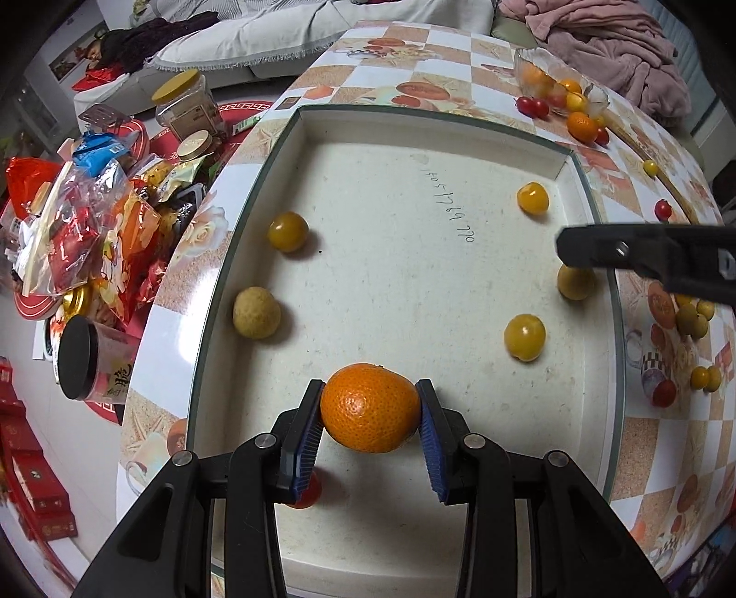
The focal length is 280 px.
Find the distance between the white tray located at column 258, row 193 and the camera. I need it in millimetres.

140 millimeters

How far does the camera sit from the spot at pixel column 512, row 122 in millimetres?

200 millimeters

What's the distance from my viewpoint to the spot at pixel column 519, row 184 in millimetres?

174 millimeters

